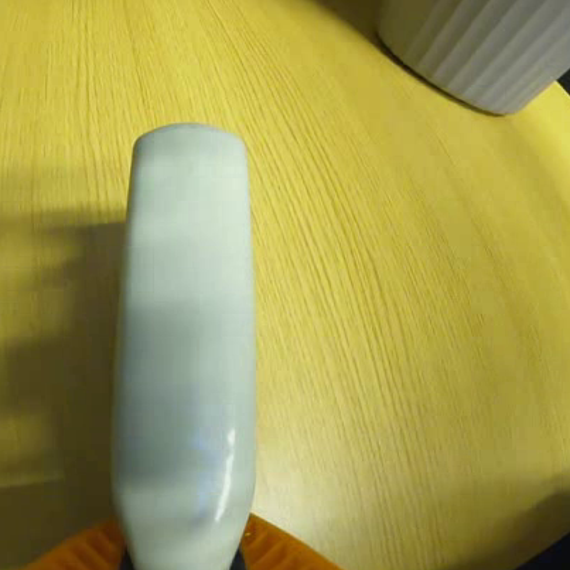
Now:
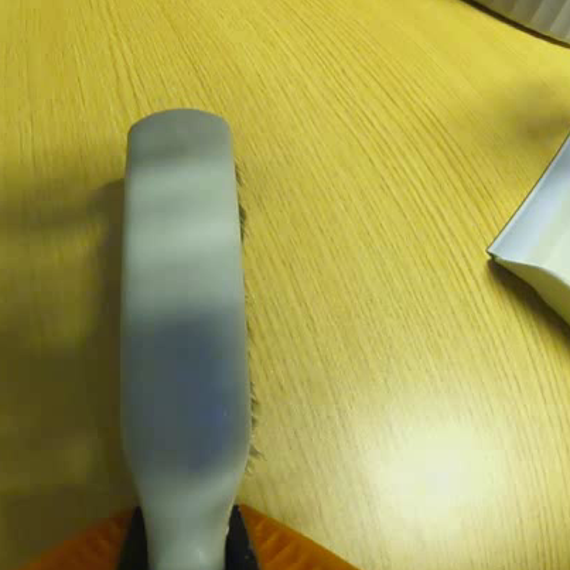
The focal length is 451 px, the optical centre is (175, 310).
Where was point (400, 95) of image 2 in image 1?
[311, 134]
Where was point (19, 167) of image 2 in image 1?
out of view
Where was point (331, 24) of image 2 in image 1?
[270, 68]
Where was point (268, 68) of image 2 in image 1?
[204, 98]
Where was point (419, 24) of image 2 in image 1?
[349, 78]
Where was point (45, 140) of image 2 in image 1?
[7, 128]
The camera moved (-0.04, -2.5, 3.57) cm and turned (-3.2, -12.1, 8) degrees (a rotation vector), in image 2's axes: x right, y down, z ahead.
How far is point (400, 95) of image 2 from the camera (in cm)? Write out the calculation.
In image 1: (311, 134)
Lens distortion: too large to triangulate
Estimated depth ~ 18.6 cm
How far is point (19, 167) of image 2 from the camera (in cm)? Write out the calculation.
In image 1: out of view, so can't triangulate
Estimated depth ~ 19.6 cm
